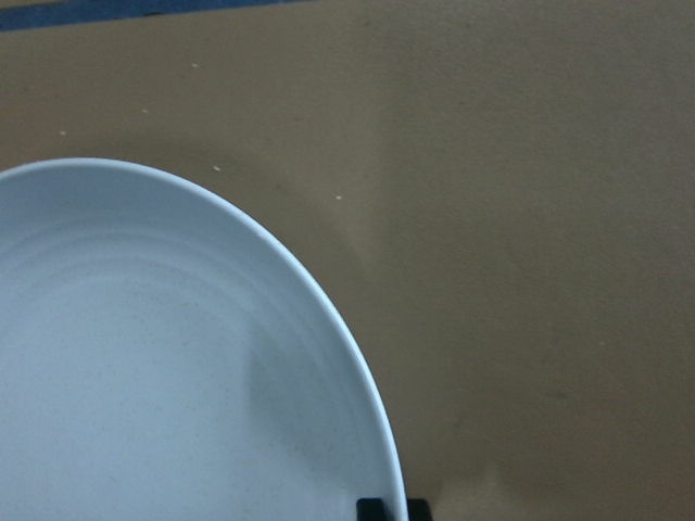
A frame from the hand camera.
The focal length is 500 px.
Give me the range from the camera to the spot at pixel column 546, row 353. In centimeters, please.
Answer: 15.7
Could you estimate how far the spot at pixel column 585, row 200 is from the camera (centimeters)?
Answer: 15.6
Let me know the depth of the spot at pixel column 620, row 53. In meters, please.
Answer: 0.155
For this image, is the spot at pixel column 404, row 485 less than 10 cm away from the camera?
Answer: No
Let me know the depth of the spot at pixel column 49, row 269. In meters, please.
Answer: 0.188
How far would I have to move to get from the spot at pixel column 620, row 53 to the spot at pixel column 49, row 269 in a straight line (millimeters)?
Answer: 210
